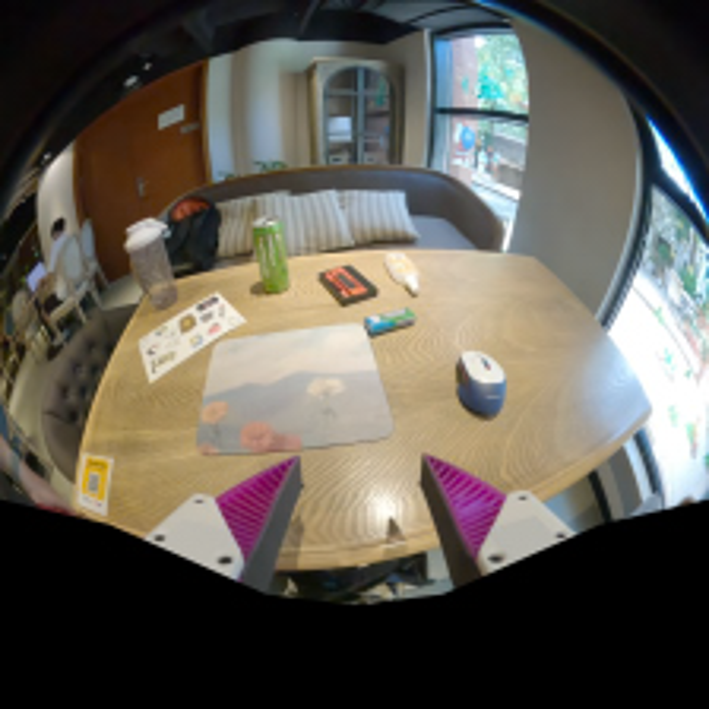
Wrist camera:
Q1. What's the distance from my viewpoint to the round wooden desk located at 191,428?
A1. 32.8 centimeters

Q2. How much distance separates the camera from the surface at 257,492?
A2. 10.7 centimeters

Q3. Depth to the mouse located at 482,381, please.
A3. 33.6 centimeters

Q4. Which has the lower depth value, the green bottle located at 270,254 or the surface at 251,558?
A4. the surface at 251,558

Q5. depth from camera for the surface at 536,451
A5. 29.7 centimeters

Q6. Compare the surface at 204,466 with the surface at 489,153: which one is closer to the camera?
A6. the surface at 204,466

